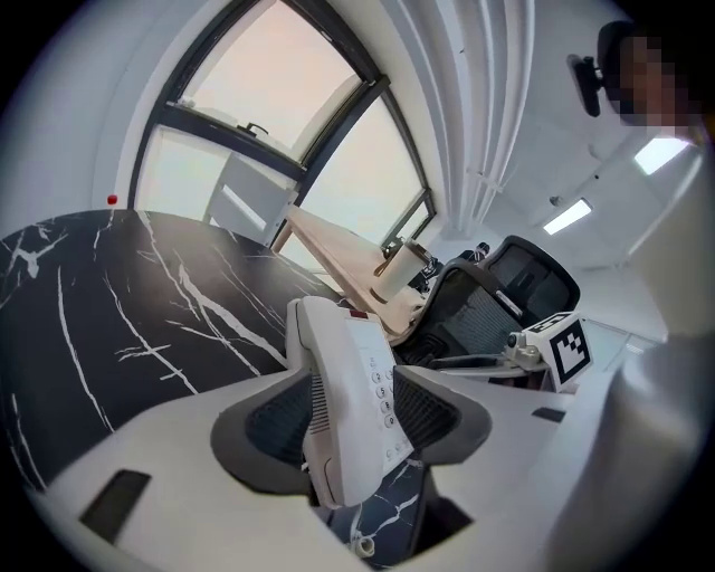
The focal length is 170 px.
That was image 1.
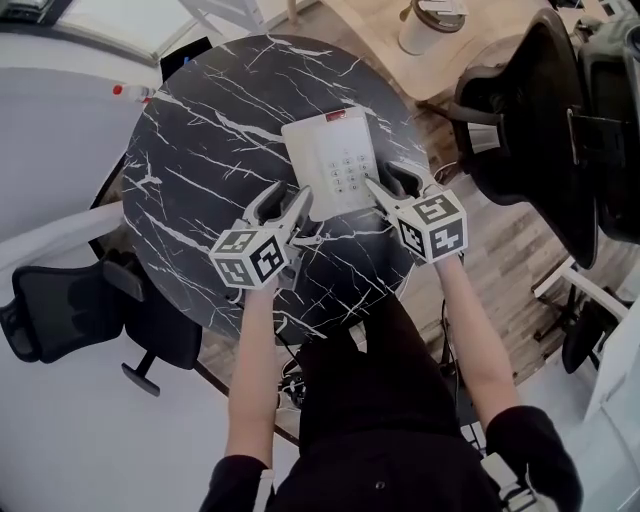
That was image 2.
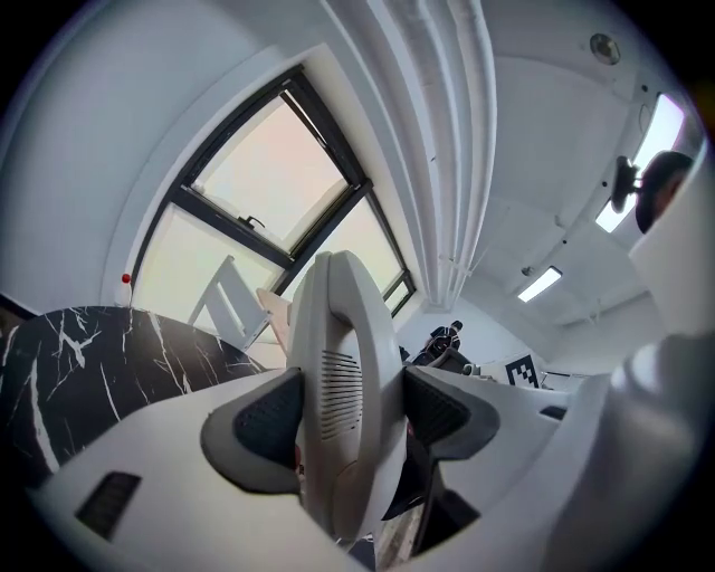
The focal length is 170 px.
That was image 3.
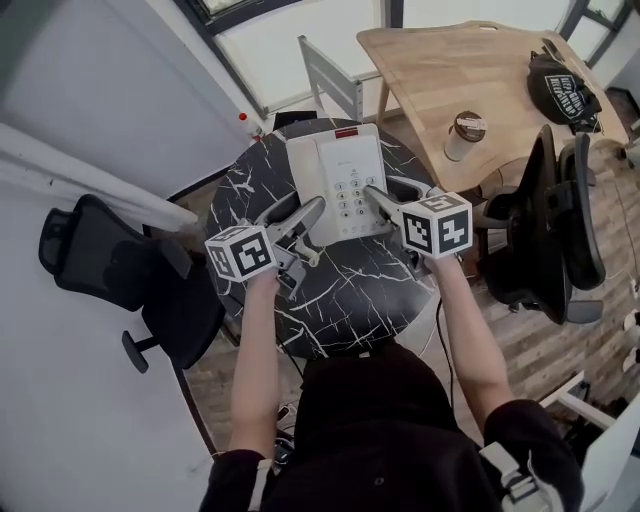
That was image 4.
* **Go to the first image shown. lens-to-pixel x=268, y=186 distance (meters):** 0.38
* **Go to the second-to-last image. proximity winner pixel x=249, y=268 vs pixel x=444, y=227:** pixel x=249, y=268
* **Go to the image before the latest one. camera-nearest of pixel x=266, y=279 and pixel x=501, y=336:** pixel x=266, y=279
